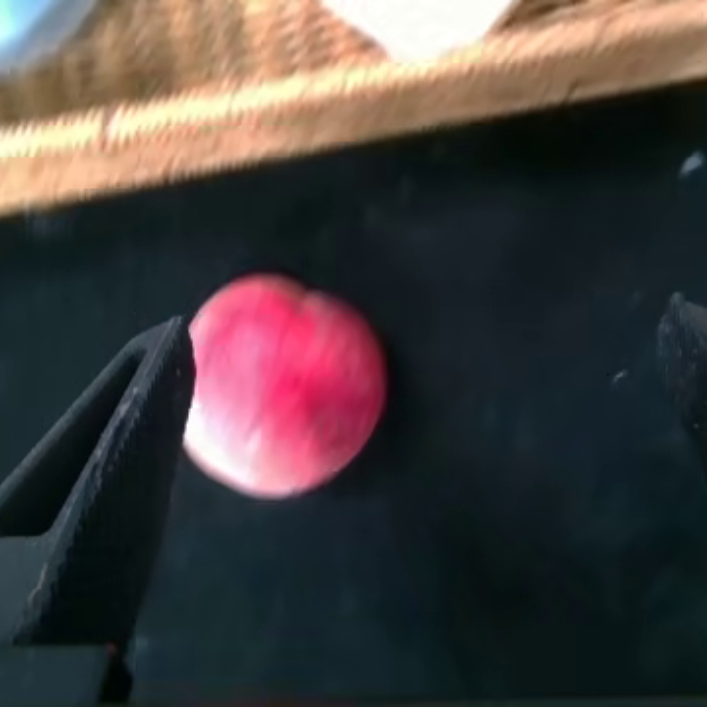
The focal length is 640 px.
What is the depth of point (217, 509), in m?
0.251
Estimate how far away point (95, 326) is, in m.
0.244
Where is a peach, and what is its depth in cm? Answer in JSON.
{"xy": [283, 383], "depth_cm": 17.7}
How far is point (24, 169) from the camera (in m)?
0.210
